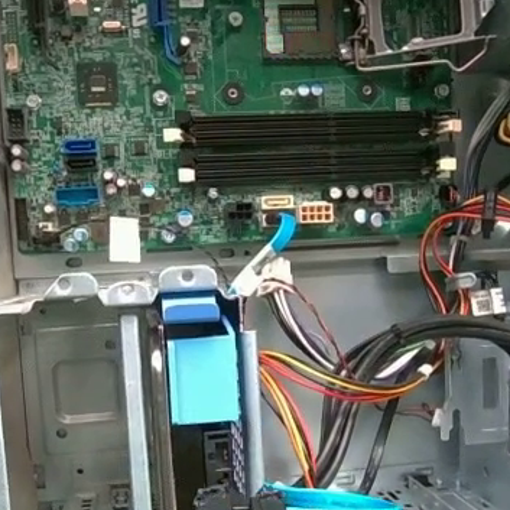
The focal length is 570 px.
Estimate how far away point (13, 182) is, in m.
0.30
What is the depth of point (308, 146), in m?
0.31
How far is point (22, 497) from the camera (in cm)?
27.3
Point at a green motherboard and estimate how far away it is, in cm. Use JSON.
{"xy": [174, 80], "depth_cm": 30.5}
